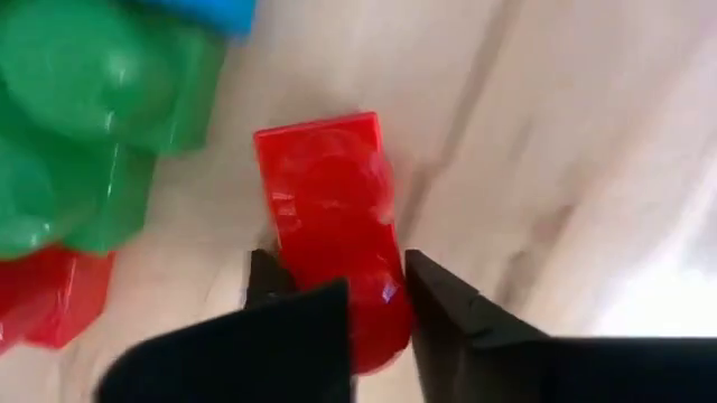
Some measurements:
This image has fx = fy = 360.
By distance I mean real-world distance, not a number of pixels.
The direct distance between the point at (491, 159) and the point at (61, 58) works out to 11.0 centimetres.
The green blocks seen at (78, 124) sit 7.6 centimetres from the camera.
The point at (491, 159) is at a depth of 11.5 centimetres.
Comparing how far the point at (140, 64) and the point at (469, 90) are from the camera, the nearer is the point at (140, 64).
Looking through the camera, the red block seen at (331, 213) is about 9.0 centimetres away.
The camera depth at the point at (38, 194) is 7.9 centimetres.
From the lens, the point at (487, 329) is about 6.2 centimetres away.
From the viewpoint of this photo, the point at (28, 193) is 7.8 centimetres away.
